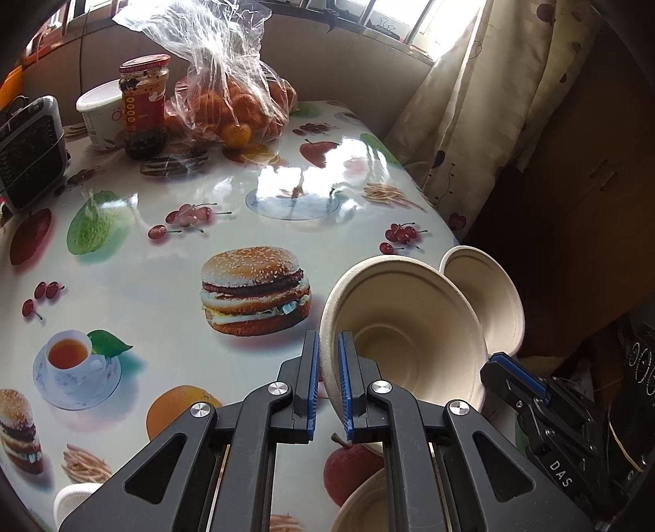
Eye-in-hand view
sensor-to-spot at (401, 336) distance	0.185 m
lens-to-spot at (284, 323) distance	0.199 m
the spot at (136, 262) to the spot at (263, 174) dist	0.179 m
